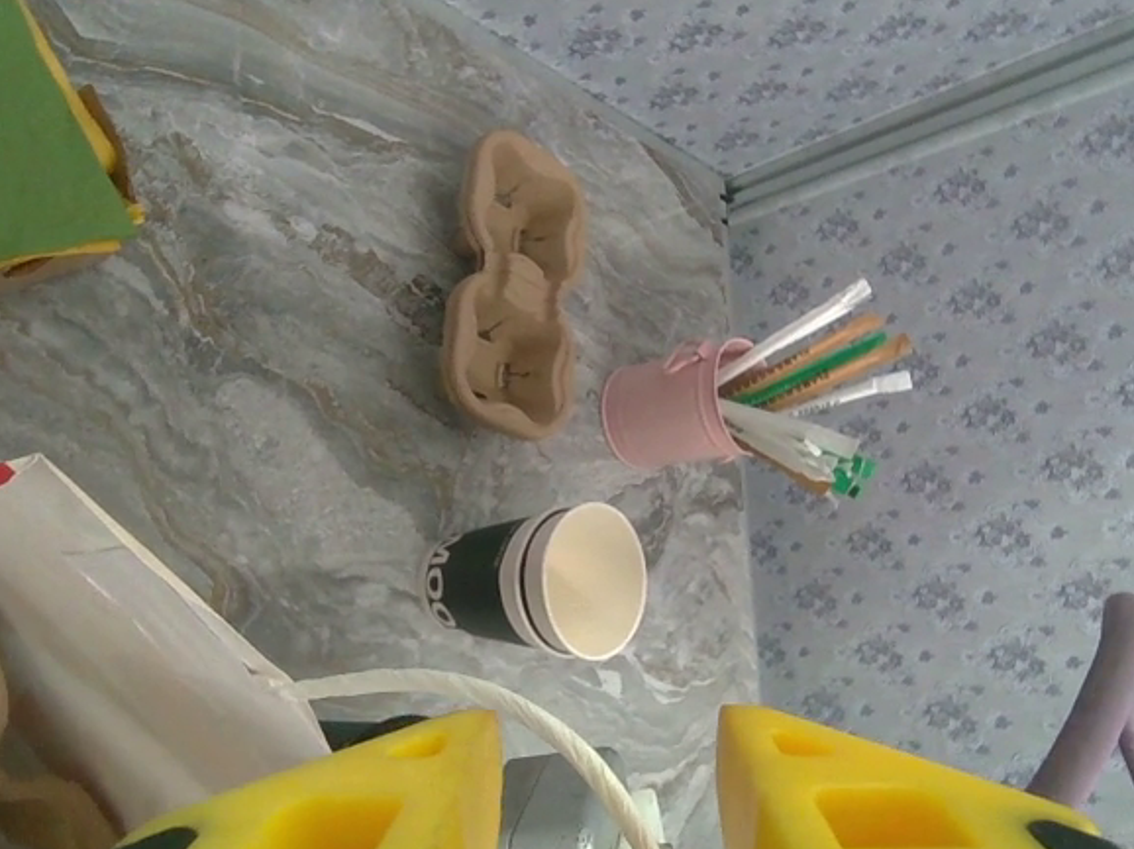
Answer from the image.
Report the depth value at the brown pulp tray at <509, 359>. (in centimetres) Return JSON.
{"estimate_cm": 56.2}

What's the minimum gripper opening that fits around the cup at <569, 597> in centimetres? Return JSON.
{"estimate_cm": 7.5}

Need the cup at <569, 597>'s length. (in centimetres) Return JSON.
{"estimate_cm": 13.5}

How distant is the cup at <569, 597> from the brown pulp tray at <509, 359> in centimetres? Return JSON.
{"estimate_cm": 18.1}

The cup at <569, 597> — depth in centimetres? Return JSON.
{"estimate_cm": 49.1}

